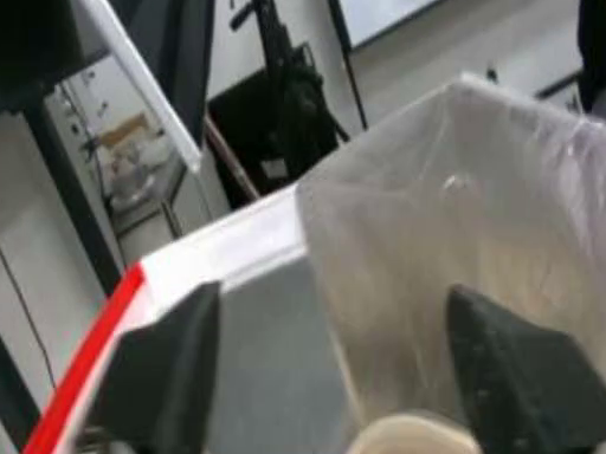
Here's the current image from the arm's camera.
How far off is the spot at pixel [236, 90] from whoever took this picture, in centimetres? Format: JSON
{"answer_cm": 264.5}
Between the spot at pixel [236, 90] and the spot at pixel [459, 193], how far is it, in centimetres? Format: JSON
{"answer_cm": 237.4}
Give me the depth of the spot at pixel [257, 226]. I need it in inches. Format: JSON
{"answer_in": 13.4}
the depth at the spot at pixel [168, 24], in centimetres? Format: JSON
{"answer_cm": 120.3}
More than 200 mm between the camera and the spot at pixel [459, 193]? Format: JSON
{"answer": true}
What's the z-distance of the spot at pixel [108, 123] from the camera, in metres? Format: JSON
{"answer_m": 2.236}
